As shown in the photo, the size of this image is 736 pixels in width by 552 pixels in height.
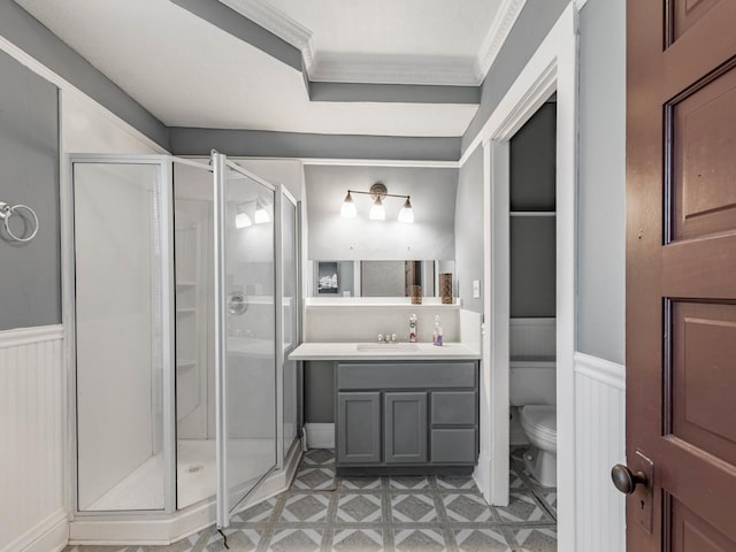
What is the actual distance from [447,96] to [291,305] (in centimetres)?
170

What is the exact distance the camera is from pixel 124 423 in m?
2.03

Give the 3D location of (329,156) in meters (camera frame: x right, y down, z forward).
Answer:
(-0.29, -0.89, 2.93)

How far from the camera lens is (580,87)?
4.07 feet

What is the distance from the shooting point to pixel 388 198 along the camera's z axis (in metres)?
3.04

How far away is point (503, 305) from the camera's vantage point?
7.05 feet

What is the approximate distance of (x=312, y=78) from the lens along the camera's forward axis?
92.0 inches

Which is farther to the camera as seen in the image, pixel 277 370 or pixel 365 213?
pixel 365 213

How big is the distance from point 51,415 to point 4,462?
26cm

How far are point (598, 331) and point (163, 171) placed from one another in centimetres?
193

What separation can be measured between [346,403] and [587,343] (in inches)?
60.9

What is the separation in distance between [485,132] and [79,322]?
91.6 inches

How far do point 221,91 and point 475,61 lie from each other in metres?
1.49

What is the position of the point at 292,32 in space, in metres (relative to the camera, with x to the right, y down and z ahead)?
(-0.38, -1.22, 1.96)

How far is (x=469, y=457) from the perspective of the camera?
94.4 inches

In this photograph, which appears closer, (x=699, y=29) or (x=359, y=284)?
(x=699, y=29)

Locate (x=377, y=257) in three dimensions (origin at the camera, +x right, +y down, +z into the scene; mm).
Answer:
(76, -147, 3047)

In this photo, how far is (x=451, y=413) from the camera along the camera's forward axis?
241 cm

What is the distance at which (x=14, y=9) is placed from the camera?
157 centimetres

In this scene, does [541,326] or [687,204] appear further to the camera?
[541,326]

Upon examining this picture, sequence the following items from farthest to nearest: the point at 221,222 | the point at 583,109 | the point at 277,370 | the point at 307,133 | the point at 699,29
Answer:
the point at 307,133, the point at 277,370, the point at 221,222, the point at 583,109, the point at 699,29

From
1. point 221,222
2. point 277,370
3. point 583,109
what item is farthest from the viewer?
point 277,370

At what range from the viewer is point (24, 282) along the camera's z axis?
164 centimetres
